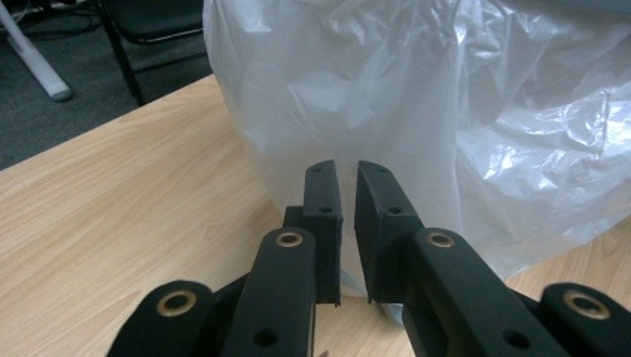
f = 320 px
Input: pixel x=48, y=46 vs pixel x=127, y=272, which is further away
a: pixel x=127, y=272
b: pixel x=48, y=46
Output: b: pixel x=48, y=46
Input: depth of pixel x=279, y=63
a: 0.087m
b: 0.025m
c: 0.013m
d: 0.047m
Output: a: 0.087m
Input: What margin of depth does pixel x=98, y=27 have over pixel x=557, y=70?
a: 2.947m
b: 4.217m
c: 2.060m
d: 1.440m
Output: d: 1.440m
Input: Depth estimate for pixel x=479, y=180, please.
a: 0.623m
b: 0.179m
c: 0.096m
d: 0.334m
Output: c: 0.096m
